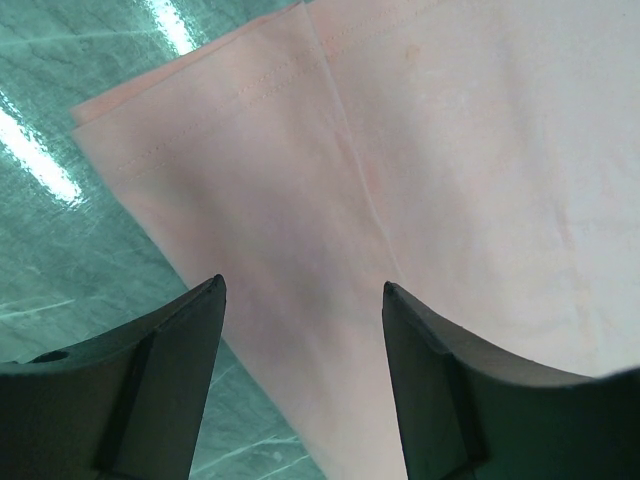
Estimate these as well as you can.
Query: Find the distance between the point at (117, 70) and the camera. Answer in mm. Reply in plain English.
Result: By my estimate, the point at (117, 70) is 157 mm from the camera.
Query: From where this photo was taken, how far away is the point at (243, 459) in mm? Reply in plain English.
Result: The z-distance from the camera to the point at (243, 459) is 241 mm.
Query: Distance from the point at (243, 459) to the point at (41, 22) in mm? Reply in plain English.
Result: The distance separating the point at (41, 22) and the point at (243, 459) is roughly 244 mm.
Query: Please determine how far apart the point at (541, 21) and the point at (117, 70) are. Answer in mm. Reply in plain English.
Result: The point at (541, 21) and the point at (117, 70) are 220 mm apart.
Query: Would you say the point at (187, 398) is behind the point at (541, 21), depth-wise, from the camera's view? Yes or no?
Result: No
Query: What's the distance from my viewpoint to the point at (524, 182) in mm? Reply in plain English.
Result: Along the camera's viewing axis, the point at (524, 182) is 247 mm out.
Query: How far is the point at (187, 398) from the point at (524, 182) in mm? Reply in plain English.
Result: distance from the point at (187, 398) to the point at (524, 182) is roughly 232 mm
